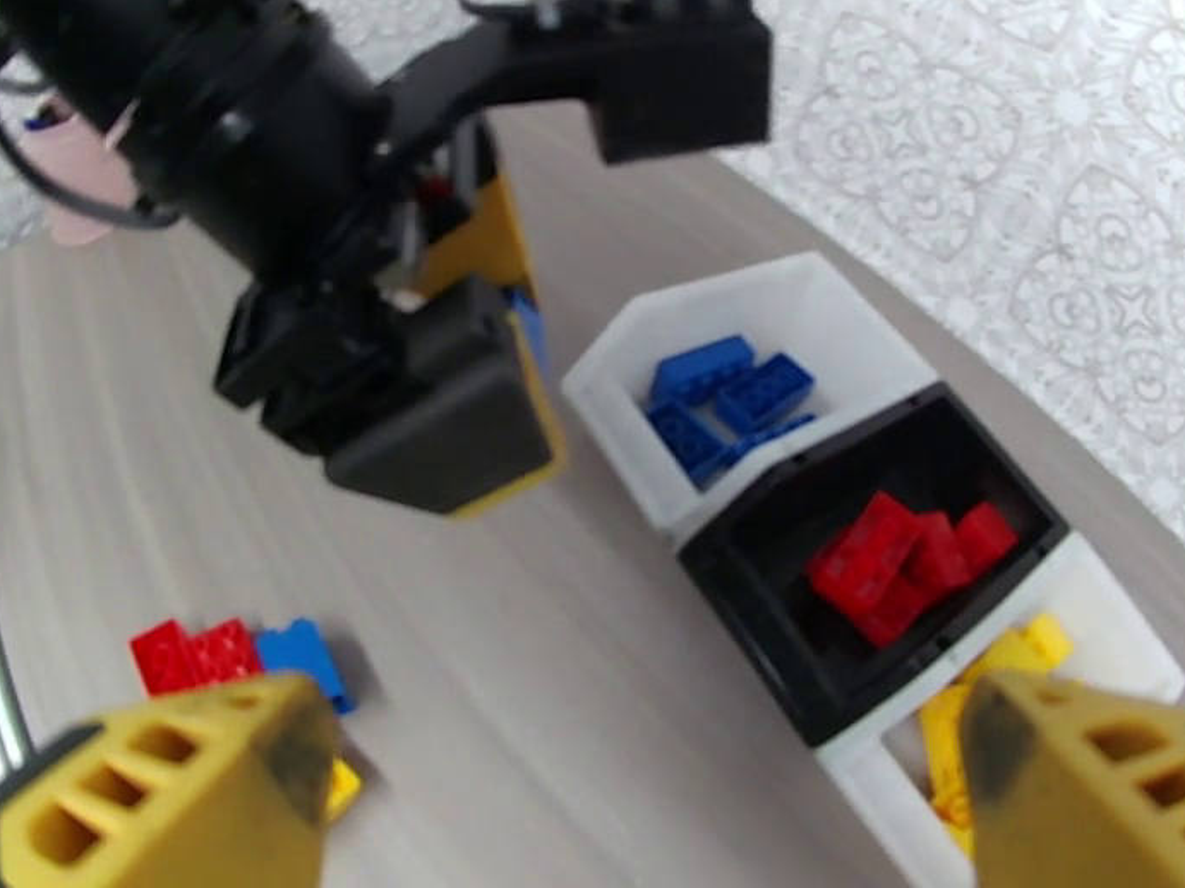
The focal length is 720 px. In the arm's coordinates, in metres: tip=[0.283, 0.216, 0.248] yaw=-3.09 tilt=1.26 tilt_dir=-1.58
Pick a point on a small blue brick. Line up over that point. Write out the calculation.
Small blue brick: at (750, 405)
Spot straight below the gripper: (568, 864)
Error right in the picture ~ 0.094 m
Error up in the picture ~ 0.263 m
Picture right, in the arm's axes = (cos(yaw), sin(yaw)) = (cos(-3.09), sin(-3.09)) = (-0.999, -0.052)
Picture up, in the arm's axes = (-sin(yaw), cos(yaw)) = (0.052, -0.999)
Move = error right * picture right + error up * picture up = 0.094 * (-0.999, -0.052) + 0.263 * (0.052, -0.999) = (-0.080, -0.268) m
New position = tip + move = (0.283, 0.216) + (-0.080, -0.268) = (0.203, -0.052) m
Distance to move = sqrt((-0.080)**2 + (-0.268)**2) = 0.280 m
Lined up before the move (within 0.02 m)? 0.280 >= 0.02, so no
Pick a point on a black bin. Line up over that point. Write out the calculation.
Black bin: at (921, 451)
Spot straight below the gripper: (568, 864)
Error right in the picture ~ 0.197 m
Error up in the picture ~ 0.227 m
Picture right, in the arm's axes = (cos(yaw), sin(yaw)) = (cos(-3.09), sin(-3.09)) = (-0.999, -0.052)
Picture up, in the arm's axes = (-sin(yaw), cos(yaw)) = (0.052, -0.999)
Move = error right * picture right + error up * picture up = 0.197 * (-0.999, -0.052) + 0.227 * (0.052, -0.999) = (-0.185, -0.237) m
New position = tip + move = (0.283, 0.216) + (-0.185, -0.237) = (0.098, -0.021) m
Distance to move = sqrt((-0.185)**2 + (-0.237)**2) = 0.301 m
Lined up before the move (within 0.02 m)? 0.301 >= 0.02, so no
